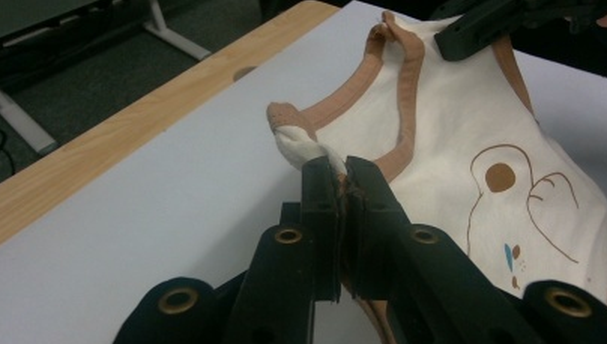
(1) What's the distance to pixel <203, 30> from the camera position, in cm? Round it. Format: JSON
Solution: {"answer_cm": 175}
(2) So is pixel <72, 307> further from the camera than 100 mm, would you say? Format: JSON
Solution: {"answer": true}
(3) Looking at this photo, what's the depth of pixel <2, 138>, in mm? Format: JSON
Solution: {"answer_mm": 1258}
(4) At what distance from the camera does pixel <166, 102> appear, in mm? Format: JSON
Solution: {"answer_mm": 430}
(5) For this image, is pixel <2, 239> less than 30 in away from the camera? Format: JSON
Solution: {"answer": true}
